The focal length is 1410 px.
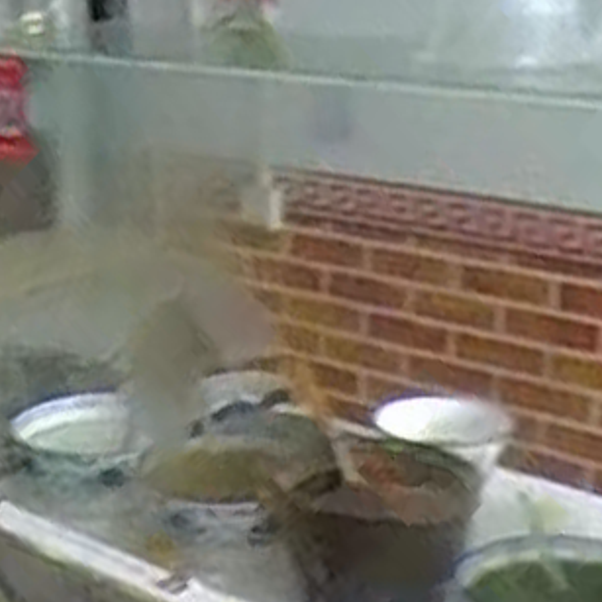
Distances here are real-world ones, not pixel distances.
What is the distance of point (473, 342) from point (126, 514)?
1.12 metres

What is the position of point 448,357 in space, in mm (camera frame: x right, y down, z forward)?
(282, 111, 2747)

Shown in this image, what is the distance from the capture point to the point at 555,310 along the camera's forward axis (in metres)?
2.58

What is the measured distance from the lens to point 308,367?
281.7 cm

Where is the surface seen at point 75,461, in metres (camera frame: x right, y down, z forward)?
(-0.280, 0.199, 1.734)

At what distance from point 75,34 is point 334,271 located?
2.175 ft

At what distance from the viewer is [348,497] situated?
1.53 m

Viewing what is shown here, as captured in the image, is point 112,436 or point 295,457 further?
point 112,436

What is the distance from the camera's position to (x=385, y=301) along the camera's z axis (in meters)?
2.76

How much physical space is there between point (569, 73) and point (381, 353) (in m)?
1.50

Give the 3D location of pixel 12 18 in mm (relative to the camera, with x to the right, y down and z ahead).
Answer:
(-336, -327, 1671)

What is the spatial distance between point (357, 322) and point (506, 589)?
1.36 metres

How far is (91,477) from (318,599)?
34.3 cm

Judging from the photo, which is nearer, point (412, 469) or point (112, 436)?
point (412, 469)

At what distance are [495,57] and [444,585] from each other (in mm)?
540

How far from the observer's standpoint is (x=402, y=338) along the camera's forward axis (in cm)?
280.5

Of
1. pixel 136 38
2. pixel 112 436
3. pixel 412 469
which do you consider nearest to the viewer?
pixel 412 469

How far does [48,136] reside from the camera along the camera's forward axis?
2.73 m

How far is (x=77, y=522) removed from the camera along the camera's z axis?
170.6 centimetres

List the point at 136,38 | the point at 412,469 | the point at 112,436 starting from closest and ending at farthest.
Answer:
the point at 412,469
the point at 112,436
the point at 136,38

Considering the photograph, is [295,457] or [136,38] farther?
[136,38]

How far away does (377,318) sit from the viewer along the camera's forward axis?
2.80m

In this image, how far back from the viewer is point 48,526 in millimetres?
1714
